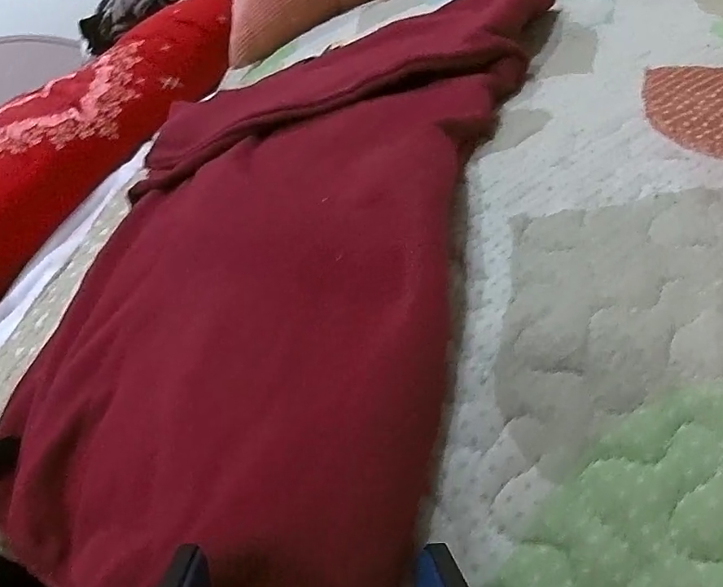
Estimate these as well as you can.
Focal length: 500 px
The estimated depth of the point at [646, 510] from the camera is 95 millimetres.
In this photo, of the point at [515, 162] and the point at [435, 28], the one closer to the camera is the point at [515, 162].
The photo places the point at [213, 509] at a depth of 144 millimetres.
